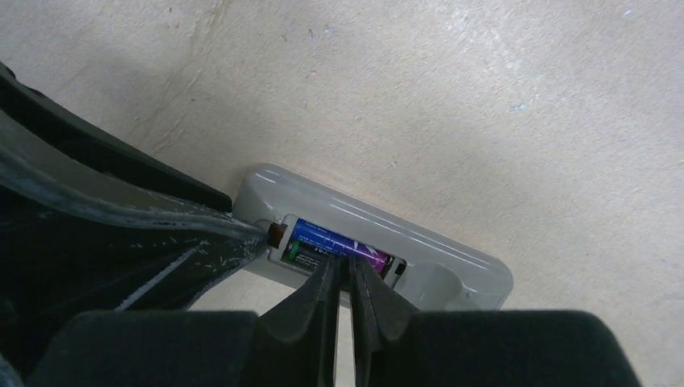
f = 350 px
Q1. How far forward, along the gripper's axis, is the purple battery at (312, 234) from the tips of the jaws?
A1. About 0.8 centimeters along the axis.

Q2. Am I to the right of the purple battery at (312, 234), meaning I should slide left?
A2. yes

